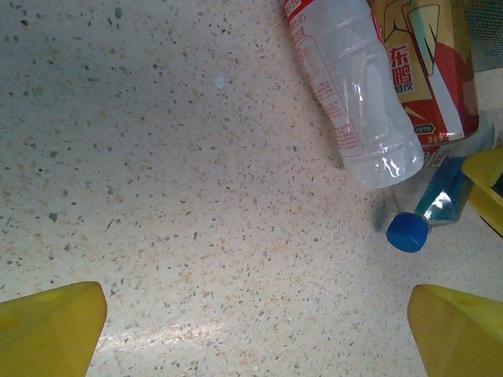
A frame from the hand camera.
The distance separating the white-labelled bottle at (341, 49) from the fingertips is 16cm.
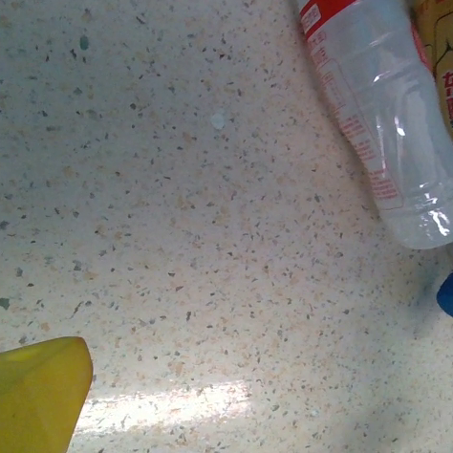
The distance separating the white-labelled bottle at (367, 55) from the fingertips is 15cm.
